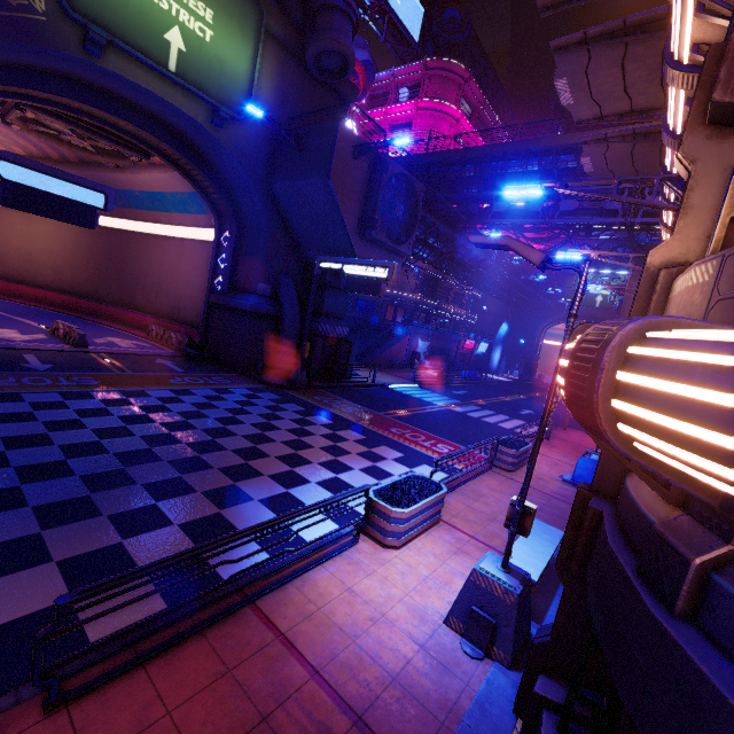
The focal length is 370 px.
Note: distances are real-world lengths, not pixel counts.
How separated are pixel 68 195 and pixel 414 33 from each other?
51.4 m

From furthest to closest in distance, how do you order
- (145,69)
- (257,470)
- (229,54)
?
(229,54) → (145,69) → (257,470)

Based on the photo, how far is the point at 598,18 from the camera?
6894cm

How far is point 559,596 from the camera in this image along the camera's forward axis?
6.98 meters

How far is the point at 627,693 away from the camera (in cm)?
235

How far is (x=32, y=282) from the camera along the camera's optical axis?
108ft

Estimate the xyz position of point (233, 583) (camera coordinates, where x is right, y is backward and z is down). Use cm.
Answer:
(-218, -598, 352)

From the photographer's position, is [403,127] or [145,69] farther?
[403,127]

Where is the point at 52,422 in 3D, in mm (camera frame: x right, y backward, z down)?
(-8853, -10320, 1564)

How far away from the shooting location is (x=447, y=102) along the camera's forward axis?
148 ft

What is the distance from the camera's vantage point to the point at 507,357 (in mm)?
61656

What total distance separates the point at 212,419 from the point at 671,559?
43.2ft

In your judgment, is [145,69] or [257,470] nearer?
[257,470]

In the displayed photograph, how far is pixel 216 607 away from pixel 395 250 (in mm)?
19723

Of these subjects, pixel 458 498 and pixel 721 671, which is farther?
pixel 458 498

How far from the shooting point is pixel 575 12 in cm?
6412

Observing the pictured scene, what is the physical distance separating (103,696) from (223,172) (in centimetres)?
2265

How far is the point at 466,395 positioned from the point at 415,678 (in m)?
27.6

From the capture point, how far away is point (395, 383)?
28250 millimetres

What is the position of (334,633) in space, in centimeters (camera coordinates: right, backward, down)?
(-46, -520, 378)

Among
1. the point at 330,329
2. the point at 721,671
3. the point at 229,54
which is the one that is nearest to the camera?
the point at 721,671

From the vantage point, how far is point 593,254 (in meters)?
10.9

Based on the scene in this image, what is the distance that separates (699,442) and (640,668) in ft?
5.62
